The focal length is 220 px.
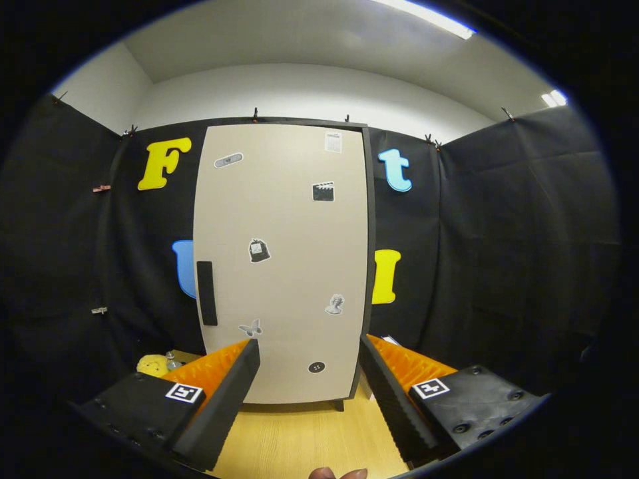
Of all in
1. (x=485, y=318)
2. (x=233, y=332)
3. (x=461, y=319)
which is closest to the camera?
(x=233, y=332)

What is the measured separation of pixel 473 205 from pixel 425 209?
25.4cm

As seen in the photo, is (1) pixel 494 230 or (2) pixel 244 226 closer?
(2) pixel 244 226

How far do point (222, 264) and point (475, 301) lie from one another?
38.65 inches

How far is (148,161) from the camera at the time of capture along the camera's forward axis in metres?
0.733

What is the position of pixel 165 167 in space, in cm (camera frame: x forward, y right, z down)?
(75.9, -69.0, -38.5)

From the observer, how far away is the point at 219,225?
1.186 feet

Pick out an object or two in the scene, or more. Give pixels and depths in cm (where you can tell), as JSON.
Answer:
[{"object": "shut shoe cabinet door", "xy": [282, 259], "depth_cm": 38.3}, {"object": "bench", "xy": [302, 439]}]

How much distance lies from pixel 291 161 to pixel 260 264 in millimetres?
226

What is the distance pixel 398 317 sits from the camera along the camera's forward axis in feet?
3.124

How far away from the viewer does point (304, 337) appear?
0.387 m

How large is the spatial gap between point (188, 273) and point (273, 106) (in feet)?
3.251

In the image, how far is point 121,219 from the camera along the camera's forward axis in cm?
68.4

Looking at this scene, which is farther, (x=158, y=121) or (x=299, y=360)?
(x=158, y=121)

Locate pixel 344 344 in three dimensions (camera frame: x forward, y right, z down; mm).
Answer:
(397, 54, 245)

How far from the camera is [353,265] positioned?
0.396 metres

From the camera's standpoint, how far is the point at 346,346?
39.8 centimetres

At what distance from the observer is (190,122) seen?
30.82 inches
